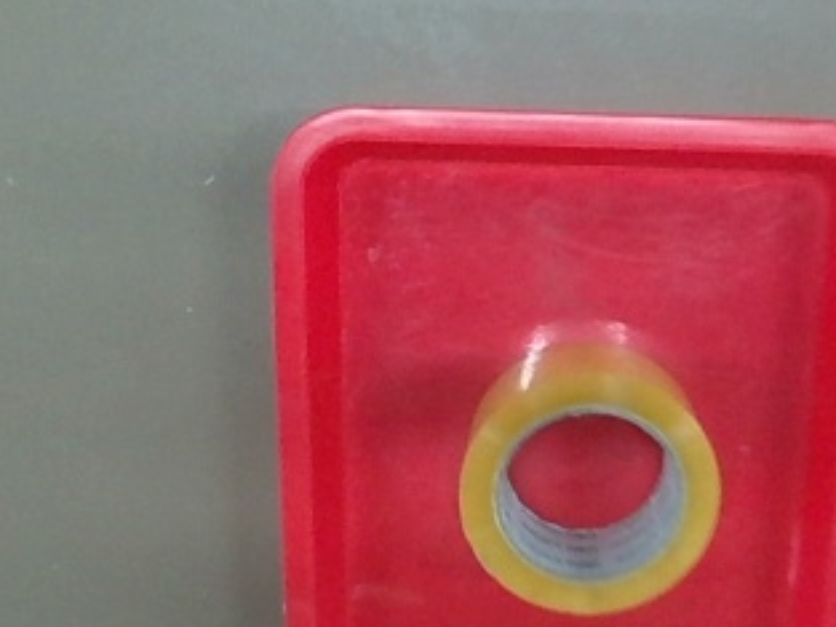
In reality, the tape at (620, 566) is 0.11 m wide.
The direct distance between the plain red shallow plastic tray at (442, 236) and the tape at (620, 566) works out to 0.17 m.
